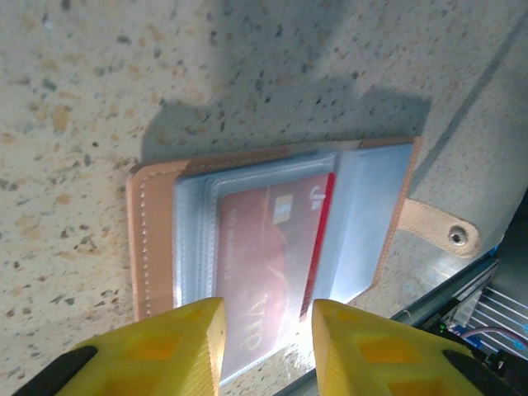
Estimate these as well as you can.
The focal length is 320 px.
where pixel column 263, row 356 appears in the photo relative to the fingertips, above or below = below
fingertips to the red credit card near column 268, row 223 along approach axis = 3.0 centimeters
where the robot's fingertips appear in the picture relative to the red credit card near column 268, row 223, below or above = below
